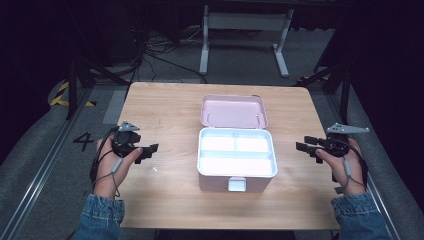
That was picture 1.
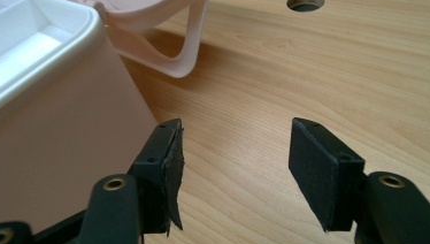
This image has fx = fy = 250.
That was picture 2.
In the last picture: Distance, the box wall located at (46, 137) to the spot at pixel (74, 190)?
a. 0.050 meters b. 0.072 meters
a
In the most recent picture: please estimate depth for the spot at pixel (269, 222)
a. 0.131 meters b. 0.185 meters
b
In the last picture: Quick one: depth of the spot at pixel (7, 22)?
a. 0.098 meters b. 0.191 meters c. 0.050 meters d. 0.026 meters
b
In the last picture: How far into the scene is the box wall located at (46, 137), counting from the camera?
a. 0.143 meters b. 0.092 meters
a
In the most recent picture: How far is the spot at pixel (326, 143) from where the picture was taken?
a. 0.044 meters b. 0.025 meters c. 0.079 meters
c
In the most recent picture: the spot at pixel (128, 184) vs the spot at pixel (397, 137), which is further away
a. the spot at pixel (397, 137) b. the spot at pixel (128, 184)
a
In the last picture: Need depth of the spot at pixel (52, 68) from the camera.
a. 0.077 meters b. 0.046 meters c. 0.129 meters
c
